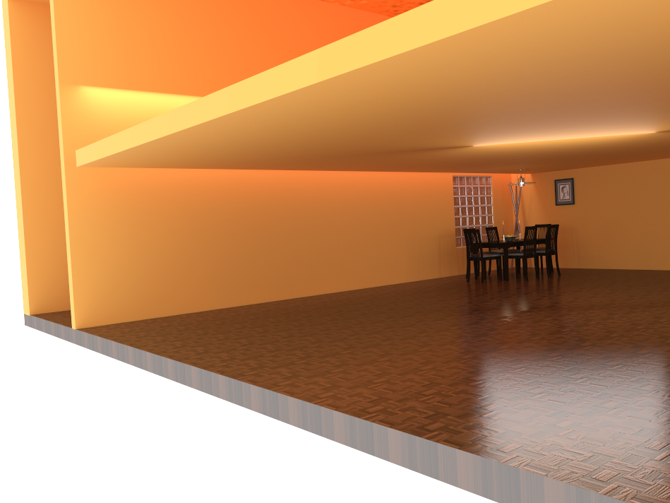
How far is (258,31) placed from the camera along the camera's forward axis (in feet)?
27.1

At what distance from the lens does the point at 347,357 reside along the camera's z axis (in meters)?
4.62

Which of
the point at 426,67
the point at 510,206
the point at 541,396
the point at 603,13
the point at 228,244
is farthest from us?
the point at 510,206

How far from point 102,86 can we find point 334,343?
4.11 metres

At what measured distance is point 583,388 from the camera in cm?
345

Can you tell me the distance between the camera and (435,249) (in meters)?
10.4

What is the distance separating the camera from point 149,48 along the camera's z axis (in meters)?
7.34

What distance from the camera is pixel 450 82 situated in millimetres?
3388

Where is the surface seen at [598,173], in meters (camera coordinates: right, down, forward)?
(4.39, -1.30, 10.40)

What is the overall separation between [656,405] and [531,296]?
4433 mm

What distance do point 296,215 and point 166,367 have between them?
4016mm

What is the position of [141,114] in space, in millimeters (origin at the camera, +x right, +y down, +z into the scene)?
(-2252, -1599, 7287)

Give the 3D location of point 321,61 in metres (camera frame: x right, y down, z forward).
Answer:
(-0.07, -0.97, 3.19)

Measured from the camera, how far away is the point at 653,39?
9.02ft

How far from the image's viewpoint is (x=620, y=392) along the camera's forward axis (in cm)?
334

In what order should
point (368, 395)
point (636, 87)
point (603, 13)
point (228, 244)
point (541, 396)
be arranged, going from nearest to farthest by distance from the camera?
point (603, 13)
point (541, 396)
point (368, 395)
point (636, 87)
point (228, 244)

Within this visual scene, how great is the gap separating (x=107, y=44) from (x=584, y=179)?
7755 millimetres

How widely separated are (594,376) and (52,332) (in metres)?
6.27

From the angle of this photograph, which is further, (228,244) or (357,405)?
(228,244)

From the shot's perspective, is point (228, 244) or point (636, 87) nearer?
point (636, 87)

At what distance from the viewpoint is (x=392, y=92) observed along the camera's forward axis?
3587mm

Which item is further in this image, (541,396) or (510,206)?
(510,206)

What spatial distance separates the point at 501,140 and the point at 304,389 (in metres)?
3.57
